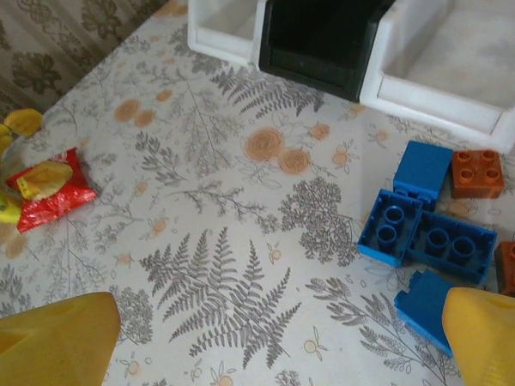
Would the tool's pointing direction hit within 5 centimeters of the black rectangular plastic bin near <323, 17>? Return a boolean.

false

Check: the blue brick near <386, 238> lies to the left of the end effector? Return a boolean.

false

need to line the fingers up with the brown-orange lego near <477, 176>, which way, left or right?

For the brown-orange lego near <477, 176>, it's right.

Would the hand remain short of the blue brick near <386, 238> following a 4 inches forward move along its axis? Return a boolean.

true

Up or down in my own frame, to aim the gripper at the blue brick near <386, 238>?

Move down.

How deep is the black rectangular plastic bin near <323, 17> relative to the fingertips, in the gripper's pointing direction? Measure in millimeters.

Something like 359 millimeters.

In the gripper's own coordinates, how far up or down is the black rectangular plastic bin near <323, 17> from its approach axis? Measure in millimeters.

The gripper should go 79 millimeters up.

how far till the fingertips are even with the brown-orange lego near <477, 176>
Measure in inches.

Roughly 5.8 inches.

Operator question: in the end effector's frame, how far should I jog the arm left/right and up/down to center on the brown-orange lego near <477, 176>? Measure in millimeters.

Shift 144 millimeters right and 27 millimeters down.

